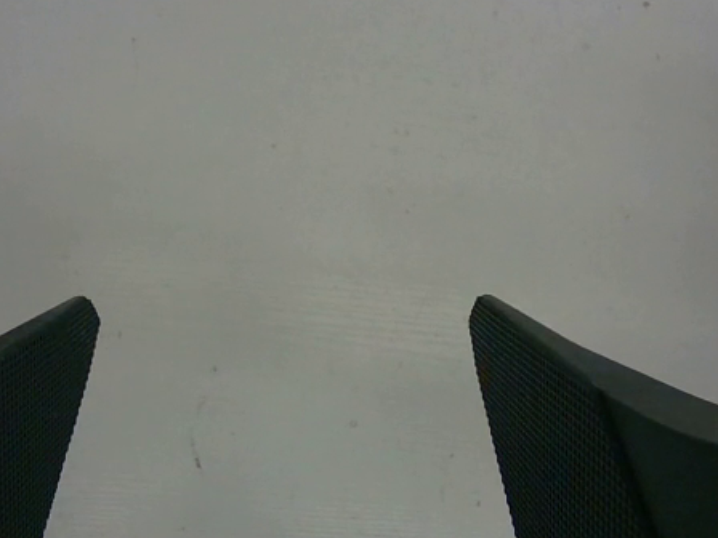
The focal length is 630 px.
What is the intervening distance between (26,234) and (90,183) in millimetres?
51

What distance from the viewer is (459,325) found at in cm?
42.1

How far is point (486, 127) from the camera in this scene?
455mm

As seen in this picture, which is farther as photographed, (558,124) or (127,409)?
(558,124)

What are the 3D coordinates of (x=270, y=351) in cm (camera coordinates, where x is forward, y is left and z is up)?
(39.4, 5.6, -5.2)

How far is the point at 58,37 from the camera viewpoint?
0.408 metres

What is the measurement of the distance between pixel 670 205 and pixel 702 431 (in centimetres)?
44.2

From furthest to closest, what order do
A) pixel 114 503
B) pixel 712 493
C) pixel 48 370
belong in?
pixel 114 503, pixel 48 370, pixel 712 493

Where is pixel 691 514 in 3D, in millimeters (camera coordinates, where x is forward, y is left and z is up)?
(70, -35, -26)

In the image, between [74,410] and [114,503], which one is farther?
[114,503]

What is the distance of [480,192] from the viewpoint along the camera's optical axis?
44.3cm

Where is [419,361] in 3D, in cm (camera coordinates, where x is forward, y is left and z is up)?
(41.1, -3.8, -5.9)

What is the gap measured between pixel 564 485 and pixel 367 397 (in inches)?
11.94

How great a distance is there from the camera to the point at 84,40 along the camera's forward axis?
41.1 cm

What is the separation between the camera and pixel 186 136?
1.348 ft

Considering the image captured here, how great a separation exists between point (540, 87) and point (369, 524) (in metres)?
0.329

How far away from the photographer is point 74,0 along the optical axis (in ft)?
1.361

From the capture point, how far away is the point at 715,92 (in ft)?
1.634

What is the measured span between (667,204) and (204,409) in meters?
0.357

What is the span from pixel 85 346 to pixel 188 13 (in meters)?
0.356

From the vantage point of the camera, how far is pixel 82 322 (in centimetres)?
13.8

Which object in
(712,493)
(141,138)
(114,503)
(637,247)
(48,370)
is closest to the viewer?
(712,493)

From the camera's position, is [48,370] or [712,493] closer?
[712,493]
